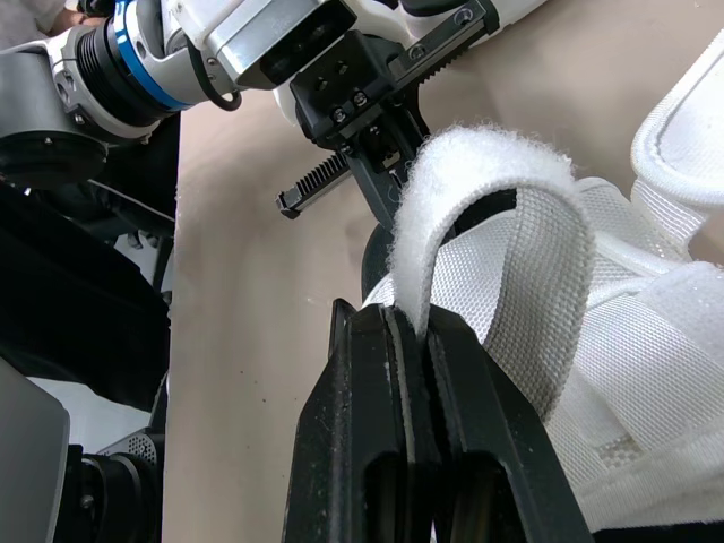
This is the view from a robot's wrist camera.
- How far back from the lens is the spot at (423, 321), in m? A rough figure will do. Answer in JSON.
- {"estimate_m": 0.08}
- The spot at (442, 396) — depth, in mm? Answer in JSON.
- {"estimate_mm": 63}
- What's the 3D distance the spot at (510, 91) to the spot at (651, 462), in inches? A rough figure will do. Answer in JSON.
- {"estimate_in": 7}
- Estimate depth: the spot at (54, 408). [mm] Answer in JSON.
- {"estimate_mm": 291}
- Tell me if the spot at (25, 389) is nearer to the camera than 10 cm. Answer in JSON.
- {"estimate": false}
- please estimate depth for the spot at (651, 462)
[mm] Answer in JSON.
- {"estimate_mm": 91}
